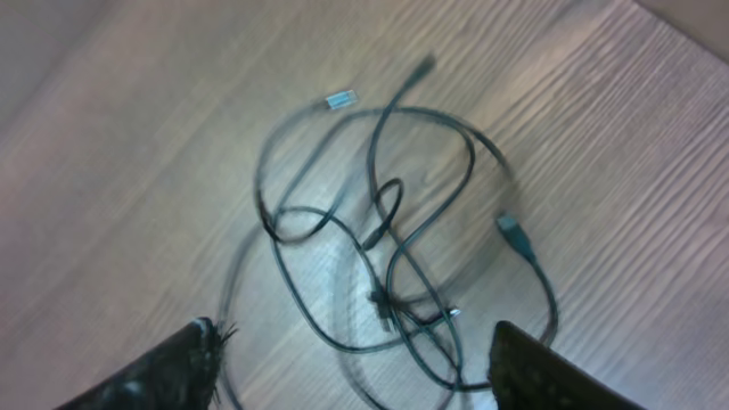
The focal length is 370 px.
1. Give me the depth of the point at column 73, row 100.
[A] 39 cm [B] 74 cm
A
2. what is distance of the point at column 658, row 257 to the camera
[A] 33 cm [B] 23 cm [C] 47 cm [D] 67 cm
A
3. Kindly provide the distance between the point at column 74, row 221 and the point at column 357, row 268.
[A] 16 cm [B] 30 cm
B
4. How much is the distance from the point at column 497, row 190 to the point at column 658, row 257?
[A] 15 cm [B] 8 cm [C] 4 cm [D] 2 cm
A
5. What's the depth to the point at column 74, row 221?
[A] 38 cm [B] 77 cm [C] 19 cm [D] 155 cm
A
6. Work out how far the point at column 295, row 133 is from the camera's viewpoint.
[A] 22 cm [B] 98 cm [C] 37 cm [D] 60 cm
C
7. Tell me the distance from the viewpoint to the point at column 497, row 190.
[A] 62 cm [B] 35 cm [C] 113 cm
B
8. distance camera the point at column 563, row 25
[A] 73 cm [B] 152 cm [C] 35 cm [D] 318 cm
C
